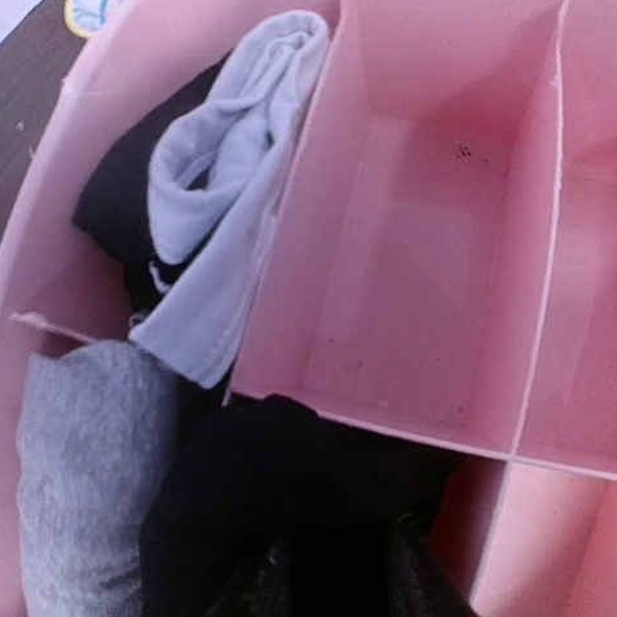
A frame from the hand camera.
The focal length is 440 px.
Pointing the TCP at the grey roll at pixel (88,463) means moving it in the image up.
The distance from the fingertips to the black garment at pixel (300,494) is 33 millimeters.
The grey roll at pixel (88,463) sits 78 millimeters from the camera.
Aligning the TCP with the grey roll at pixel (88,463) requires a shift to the left.
